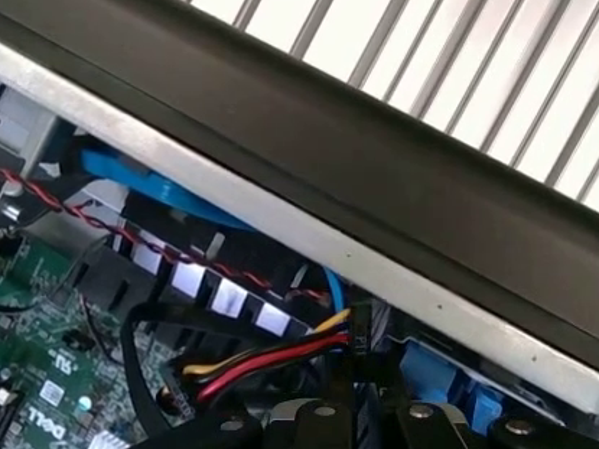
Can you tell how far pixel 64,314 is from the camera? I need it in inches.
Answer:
13.6
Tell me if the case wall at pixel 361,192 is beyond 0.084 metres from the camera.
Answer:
Yes.
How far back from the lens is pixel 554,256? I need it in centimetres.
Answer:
14.8
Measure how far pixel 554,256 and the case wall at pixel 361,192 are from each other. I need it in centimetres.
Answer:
5.4
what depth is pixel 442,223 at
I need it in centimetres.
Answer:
15.3
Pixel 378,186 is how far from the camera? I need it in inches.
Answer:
6.1
